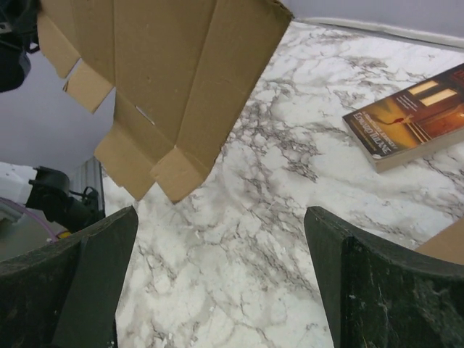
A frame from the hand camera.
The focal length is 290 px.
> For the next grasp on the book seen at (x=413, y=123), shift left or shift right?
right
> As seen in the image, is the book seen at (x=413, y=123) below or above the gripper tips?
above
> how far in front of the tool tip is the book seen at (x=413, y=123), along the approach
8.7 inches
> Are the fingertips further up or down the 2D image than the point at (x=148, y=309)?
up
